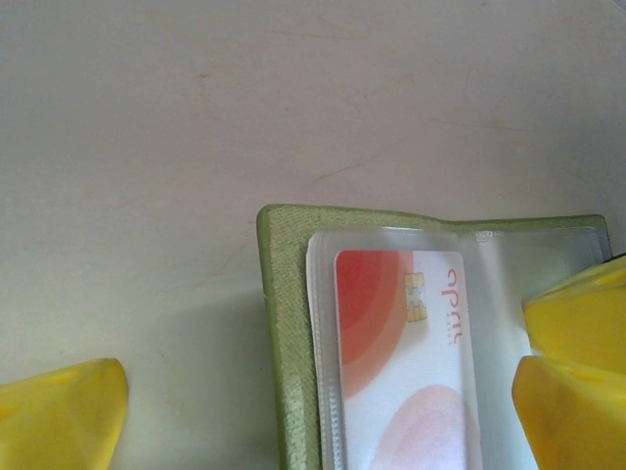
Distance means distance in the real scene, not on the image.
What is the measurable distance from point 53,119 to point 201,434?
0.090m

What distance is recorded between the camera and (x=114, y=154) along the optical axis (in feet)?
0.334

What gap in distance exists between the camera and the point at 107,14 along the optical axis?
4.16 inches

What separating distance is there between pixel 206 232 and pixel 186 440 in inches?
2.13

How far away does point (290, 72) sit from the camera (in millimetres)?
121

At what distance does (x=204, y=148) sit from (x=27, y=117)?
4.4cm

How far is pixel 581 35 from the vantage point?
169 millimetres

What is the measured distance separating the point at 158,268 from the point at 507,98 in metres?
0.141

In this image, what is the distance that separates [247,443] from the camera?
103 millimetres

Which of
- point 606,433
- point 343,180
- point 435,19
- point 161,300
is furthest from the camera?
point 435,19

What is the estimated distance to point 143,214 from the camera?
0.334 ft

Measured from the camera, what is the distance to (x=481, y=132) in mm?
143

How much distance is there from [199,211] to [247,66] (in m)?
0.047

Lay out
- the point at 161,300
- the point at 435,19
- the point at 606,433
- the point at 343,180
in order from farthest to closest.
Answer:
the point at 435,19, the point at 343,180, the point at 161,300, the point at 606,433

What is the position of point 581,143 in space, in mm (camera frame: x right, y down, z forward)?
(112, -38, 160)

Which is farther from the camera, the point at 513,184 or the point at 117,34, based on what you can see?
the point at 513,184

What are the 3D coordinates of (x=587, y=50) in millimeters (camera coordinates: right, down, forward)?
(121, -81, 169)

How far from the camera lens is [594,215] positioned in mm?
156

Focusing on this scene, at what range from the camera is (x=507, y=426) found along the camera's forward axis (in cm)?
12.5

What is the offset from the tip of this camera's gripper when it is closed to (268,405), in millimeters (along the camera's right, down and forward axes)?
(-14, 12, 12)

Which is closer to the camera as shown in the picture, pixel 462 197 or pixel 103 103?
pixel 103 103

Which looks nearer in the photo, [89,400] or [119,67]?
[89,400]

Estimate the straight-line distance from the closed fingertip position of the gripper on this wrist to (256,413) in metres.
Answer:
0.025

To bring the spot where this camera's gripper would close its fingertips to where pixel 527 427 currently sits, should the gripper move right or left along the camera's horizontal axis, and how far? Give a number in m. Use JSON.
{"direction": "right", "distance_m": 0.048}

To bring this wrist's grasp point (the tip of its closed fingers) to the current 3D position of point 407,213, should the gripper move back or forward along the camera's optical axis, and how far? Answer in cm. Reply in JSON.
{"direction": "forward", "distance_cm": 3.2}

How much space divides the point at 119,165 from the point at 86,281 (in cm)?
3.1

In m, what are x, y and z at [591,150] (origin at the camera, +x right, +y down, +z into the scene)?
(0.118, -0.036, 0.161)
